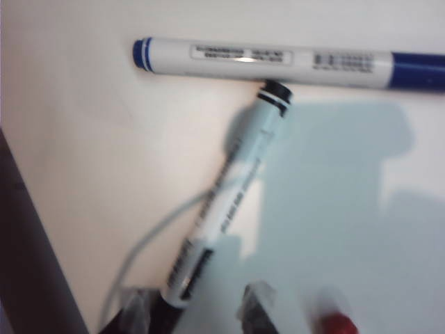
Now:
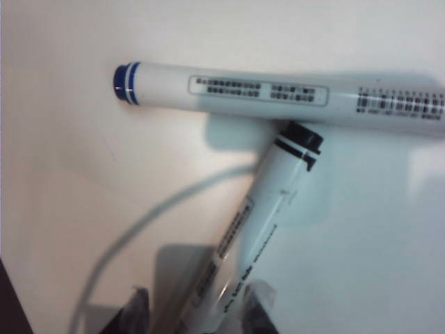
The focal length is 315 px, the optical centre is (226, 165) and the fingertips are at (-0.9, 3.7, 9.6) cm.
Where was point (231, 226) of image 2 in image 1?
[225, 162]
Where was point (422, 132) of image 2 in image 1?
[361, 84]
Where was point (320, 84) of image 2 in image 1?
[286, 49]
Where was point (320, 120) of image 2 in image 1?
[289, 78]
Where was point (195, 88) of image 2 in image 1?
[196, 53]
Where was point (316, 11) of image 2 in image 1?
out of view
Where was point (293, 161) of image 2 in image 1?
[269, 107]
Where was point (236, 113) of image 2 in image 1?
[227, 74]
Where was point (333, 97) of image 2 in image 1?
[296, 58]
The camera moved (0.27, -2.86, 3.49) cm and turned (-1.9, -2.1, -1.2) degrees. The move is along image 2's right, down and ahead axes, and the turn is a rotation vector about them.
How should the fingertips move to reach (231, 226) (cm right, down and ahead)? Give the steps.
Match in image 1: (225, 162)
Lens distortion: small
Without the rotation = (225, 162) rotated by (1.9, 2.1, 1.2) degrees = (237, 152)
Disparity in y = 152 - 226 = -74 px
Pixels from centre = 152 - 165 = -13 px
Depth = (focal length * move down - pixels from centre * move ahead) / disparity = (315 * (-2.86) - (-13) * 3.49) / (-74) = (-900.9 - (-45.37)) / (-74) = -855.53 / (-74) = 11.6 cm
Right of the camera = (x - centre x) * depth / focal length = (231 - 226) * 11.6 / 315 = 0.2 cm
Down from the camera = (y - centre y) * depth / focal length = (226 - 165) * 11.6 / 315 = 2.2 cm
From the fingertips = (right, down, depth) - fingertips = (0.2, 2.2, 11.6) - (-0.9, 3.7, 9.6) = (1.1, -1.5, 2.0) cm
Between the fingers? no
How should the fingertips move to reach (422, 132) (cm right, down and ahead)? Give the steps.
Match in image 1: (361, 84)
Lens distortion: small
Without the rotation = (361, 84) rotated by (1.9, 2.1, 1.2) degrees = (378, 74)
Disparity in y = 74 - 132 = -58 px
Pixels from centre = 74 - 165 = -91 px
Depth = (focal length * move down - pixels from centre * move ahead) / disparity = (315 * (-2.86) - (-91) * 3.49) / (-58) = (-900.9 - (-317.59)) / (-58) = -583.31 / (-58) = 10.1 cm
Right of the camera = (x - centre x) * depth / focal length = (422 - 226) * 10.1 / 315 = 6.3 cm
Down from the camera = (y - centre y) * depth / focal length = (132 - 165) * 10.1 / 315 = -1.1 cm
From the fingertips = (right, down, depth) - fingertips = (6.3, -1.1, 10.1) - (-0.9, 3.7, 9.6) = (7.2, -4.8, 0.5) cm
Between the fingers? no
